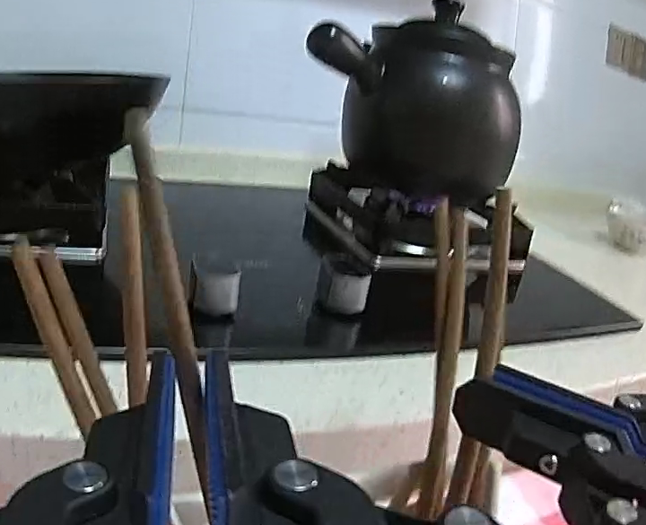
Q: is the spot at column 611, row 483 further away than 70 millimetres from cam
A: yes
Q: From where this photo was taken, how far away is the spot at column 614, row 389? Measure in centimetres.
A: ~40.8 centimetres
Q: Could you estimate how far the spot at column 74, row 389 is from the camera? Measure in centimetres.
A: ~12.3 centimetres
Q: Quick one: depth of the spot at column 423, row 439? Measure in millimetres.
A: ~332 millimetres
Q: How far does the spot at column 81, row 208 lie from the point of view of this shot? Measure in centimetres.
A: ~43.1 centimetres
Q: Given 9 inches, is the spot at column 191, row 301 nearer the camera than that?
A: no
